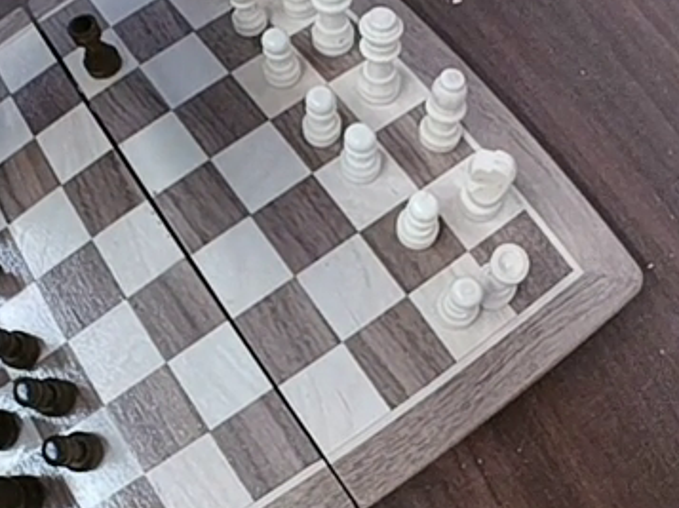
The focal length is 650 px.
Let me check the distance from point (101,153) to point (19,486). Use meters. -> About 0.140 m
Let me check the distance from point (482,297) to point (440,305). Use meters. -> About 0.026 m
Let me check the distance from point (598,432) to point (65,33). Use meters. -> About 0.300 m
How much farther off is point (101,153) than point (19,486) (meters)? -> About 0.056 m
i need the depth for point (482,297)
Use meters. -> About 0.211 m
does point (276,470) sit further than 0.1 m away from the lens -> Yes
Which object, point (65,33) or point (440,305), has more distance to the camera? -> Point (65,33)
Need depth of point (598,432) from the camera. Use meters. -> About 0.246 m
